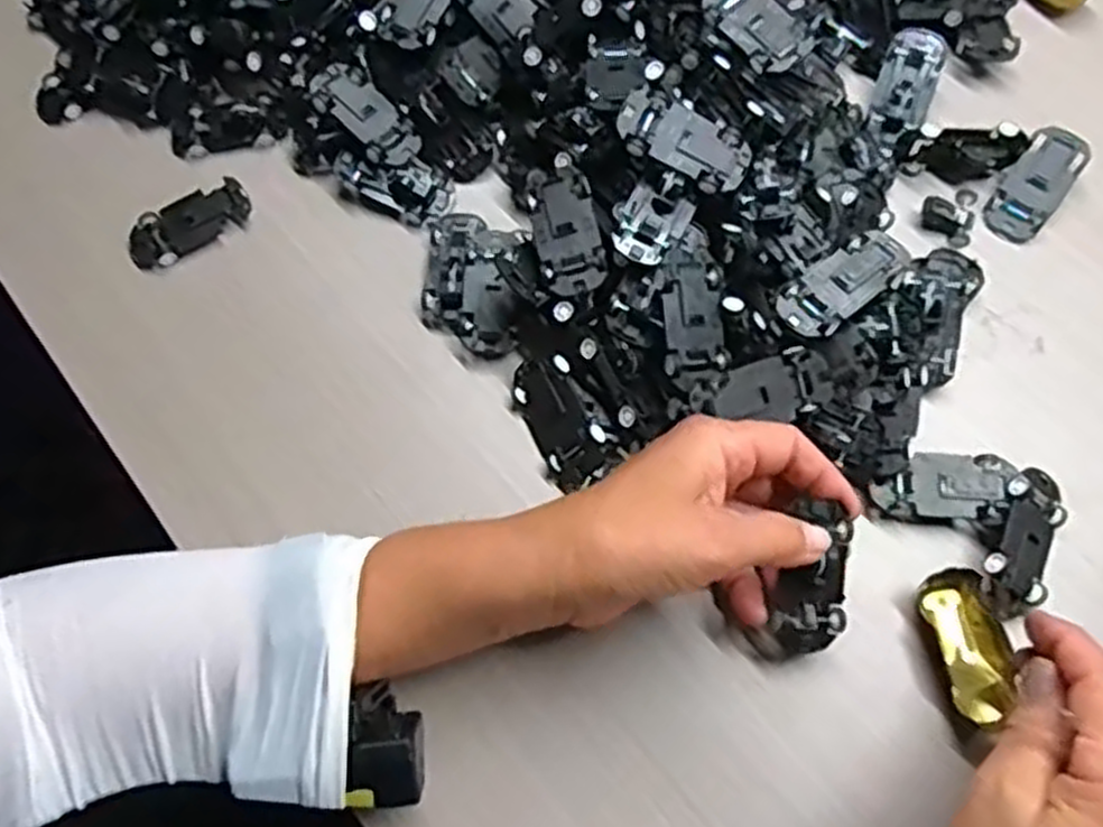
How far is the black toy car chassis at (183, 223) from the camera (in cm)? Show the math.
Opposite edges: (128, 251), (249, 198)
Physical size ≈ 7.2 cm
Apparent size = √((249 − 128)² + (251 − 198)²) = 132 px
Focal length ≈ 880 px
Distance = focal length × physical size / apparent size = 880 × 7.2 / 132 = 48.0 cm
